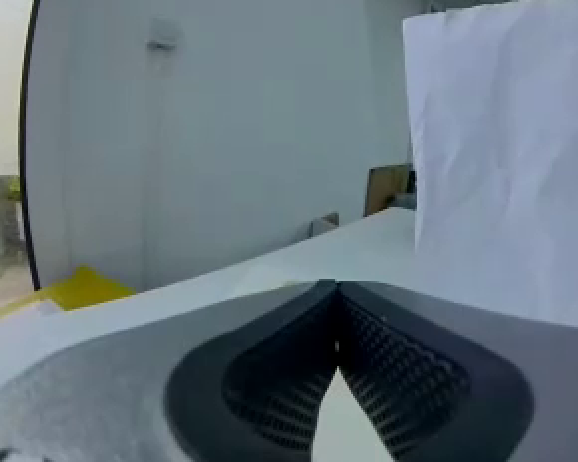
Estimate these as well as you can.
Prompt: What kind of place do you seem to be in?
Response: I seem to be indoors, in a room with a plain pale wall.

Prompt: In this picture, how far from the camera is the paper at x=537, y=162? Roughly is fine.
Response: 0.17m.

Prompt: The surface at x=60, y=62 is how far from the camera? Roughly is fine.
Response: 0.62m.

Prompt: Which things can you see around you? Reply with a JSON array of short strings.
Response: ["gripper fingers", "white crinkled sheet", "white tabletop", "pale wall", "yellow object", "brown board-like object"]

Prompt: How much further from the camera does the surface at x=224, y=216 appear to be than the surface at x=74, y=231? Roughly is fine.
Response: 0.37m.

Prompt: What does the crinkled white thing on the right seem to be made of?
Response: It seems to be made of paper.

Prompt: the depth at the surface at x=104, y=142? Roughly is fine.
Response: 0.80m.

